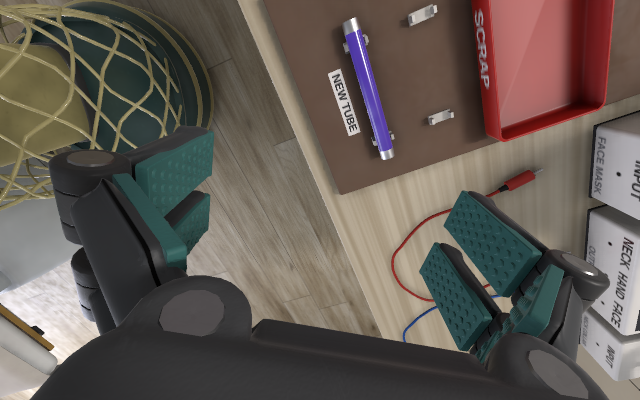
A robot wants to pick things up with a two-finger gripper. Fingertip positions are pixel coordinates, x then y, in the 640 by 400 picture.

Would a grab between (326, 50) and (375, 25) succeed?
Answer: No

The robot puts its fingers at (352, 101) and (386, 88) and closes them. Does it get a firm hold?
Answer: Yes

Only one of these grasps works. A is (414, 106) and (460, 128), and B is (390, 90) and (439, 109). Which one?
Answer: A

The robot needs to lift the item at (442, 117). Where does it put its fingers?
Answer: [[413, 126], [465, 106]]

